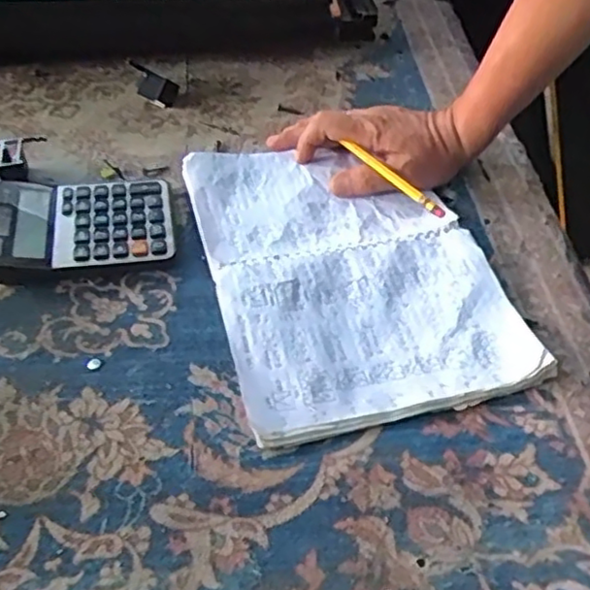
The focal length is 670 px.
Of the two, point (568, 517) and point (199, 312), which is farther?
point (199, 312)

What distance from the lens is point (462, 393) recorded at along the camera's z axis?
43.2 centimetres

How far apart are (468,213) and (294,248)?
15.2 cm

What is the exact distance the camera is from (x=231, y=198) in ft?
1.863

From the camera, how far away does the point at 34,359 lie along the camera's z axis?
448 millimetres

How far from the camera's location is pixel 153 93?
25.94 inches

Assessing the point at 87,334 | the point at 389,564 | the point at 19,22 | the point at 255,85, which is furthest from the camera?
the point at 255,85

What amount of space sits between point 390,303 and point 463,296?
0.172ft

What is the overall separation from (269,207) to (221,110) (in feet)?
0.542

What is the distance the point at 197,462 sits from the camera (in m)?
0.399

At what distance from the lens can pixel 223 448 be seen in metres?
0.407

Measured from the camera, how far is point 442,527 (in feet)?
1.236

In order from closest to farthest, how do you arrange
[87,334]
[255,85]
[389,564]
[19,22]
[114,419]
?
[389,564]
[114,419]
[87,334]
[19,22]
[255,85]

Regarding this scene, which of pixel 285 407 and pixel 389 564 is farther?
pixel 285 407

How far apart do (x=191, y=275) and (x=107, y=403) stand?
0.126m

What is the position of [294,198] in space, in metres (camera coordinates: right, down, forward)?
(-0.001, -0.082, 0.570)

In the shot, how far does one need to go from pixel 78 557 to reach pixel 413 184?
38.0cm

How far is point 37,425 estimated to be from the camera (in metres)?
0.413

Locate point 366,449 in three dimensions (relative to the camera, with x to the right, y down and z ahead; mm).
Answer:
(44, 95, 409)

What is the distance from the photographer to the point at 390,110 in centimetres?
58.8

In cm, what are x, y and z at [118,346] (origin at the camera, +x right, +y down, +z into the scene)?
(-12.2, 3.6, 45.8)

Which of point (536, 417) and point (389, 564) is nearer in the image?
point (389, 564)

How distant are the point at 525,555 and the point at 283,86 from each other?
516mm
